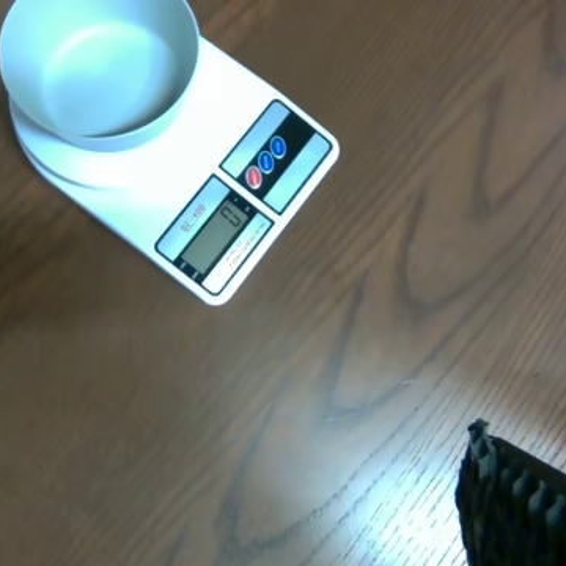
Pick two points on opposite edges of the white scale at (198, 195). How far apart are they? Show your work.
Real size: about 15.4 cm
Edges: (103, 224), (231, 58)
Size in the image = sqrt((231 - 103)^2 + (224 - 58)^2) = 210 px
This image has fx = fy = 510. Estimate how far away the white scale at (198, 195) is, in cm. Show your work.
Distance from the camera = focal length * real size / size in the image = 510 * 15.4 / 210 = 37.4 cm
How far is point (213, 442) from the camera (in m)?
0.35
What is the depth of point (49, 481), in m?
0.34
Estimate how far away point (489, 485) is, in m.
0.09
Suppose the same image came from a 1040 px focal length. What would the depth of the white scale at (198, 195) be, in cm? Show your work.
Distance from the camera = focal length * real size / size in the image = 1040 * 15.4 / 210 = 76.3 cm
